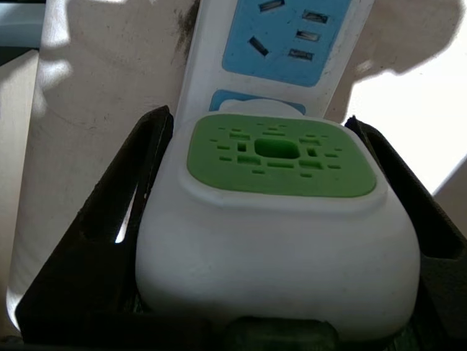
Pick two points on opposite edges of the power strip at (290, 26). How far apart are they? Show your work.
Physical size ≈ 5.1 cm
Edges: (200, 6), (356, 41)
Size in pixels = √((356 − 200)² + (41 − 6)²) = 160 px
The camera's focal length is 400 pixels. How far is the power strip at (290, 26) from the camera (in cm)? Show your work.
Distance from the camera = focal length × physical size / size in pixels = 400 × 5.1 / 160 = 12.7 cm
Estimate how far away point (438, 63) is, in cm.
17.3
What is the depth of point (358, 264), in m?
0.069
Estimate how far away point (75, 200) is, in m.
0.200
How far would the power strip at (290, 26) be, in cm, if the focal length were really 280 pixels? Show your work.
Distance from the camera = focal length × physical size / size in pixels = 280 × 5.1 / 160 = 8.9 cm
